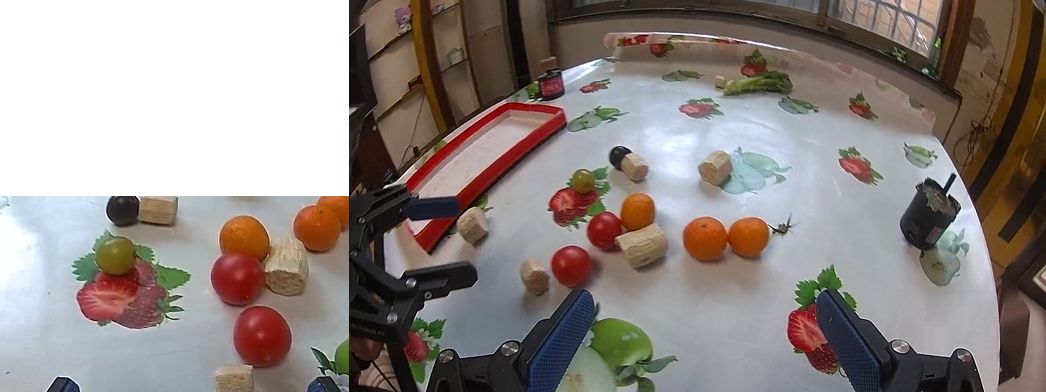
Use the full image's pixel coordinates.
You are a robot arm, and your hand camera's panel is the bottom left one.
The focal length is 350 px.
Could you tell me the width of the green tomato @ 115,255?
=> 0.028 m
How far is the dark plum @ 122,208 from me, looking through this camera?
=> 0.255 m
